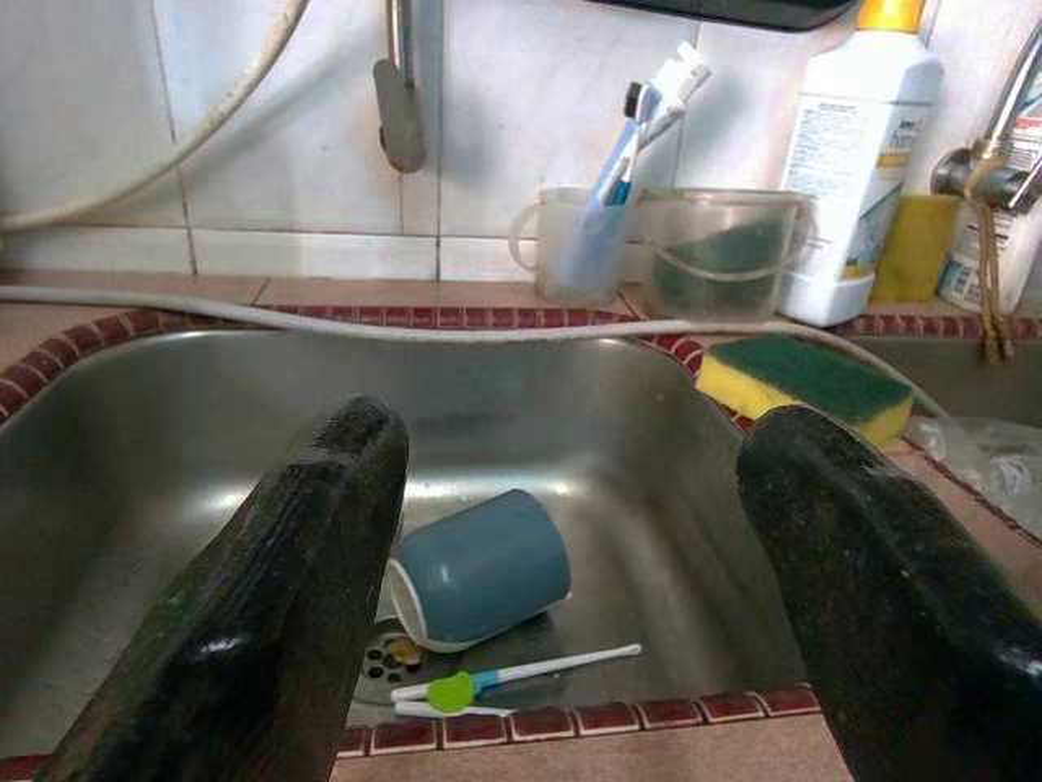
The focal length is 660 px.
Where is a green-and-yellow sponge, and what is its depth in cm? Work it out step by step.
Position in the image: (757, 375)
Edges: (702, 364), (911, 407)
Size in pixels = sqrt((911 - 702)^2 + (407 - 364)^2) = 213 px
Physical size ≈ 11.3 cm
Distance = focal length * physical size / size in pixels = 660 * 11.3 / 213 = 35.0 cm
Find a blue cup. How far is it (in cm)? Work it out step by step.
Position in the image: (482, 569)
Edges: (397, 608), (559, 537)
Size in pixels = sqrt((559 - 397)^2 + (608 - 537)^2) = 177 px
Physical size ≈ 10.6 cm
Distance = focal length * physical size / size in pixels = 660 * 10.6 / 177 = 39.5 cm
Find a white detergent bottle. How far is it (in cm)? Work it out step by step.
Position in the image: (870, 90)
Edges: (793, 137), (905, 175)
Size in pixels = sqrt((905 - 793)^2 + (175 - 137)^2) = 118 px
Physical size ≈ 8.1 cm
Distance = focal length * physical size / size in pixels = 660 * 8.1 / 118 = 45.3 cm
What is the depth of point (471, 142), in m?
0.49
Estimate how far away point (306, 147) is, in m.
0.47
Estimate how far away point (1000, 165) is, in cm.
52.1
